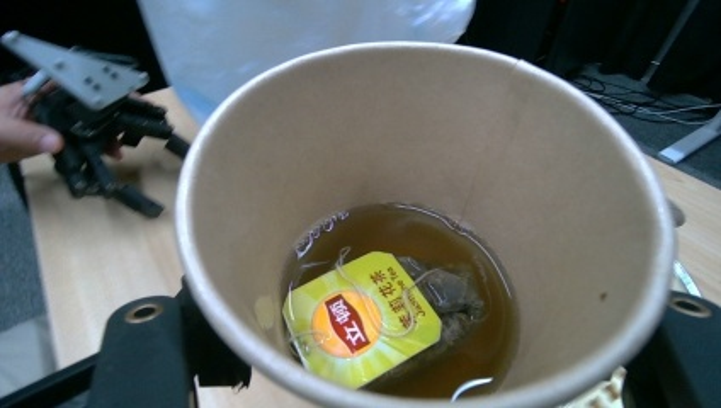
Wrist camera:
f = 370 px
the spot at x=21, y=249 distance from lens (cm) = 108.8
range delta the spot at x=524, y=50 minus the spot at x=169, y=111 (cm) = 100.6
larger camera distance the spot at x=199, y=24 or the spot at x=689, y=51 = spot at x=689, y=51
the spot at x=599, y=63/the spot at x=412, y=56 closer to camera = spot at x=412, y=56
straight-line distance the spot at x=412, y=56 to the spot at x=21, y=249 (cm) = 143.0
